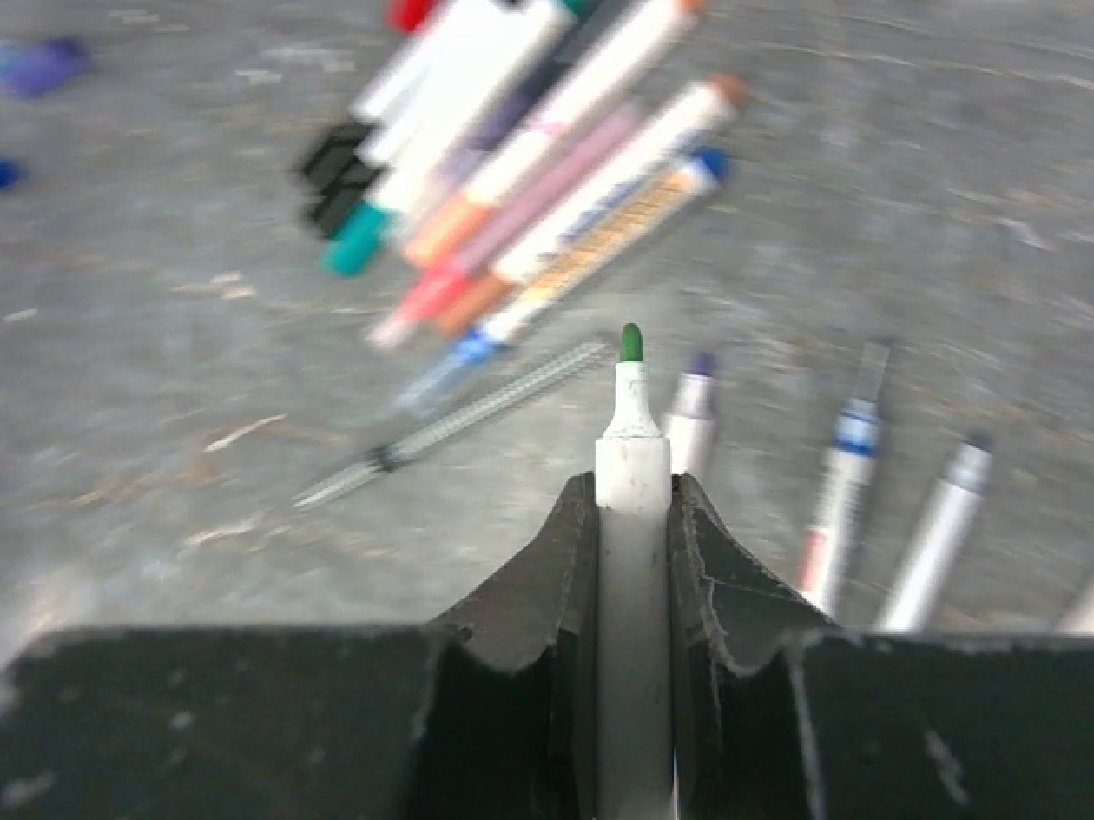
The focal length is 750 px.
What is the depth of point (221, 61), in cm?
27.6
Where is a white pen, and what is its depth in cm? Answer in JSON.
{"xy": [954, 502], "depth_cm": 21.7}
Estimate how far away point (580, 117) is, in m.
0.235
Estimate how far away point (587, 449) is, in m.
0.251
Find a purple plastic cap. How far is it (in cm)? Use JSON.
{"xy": [52, 59], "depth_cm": 28.5}
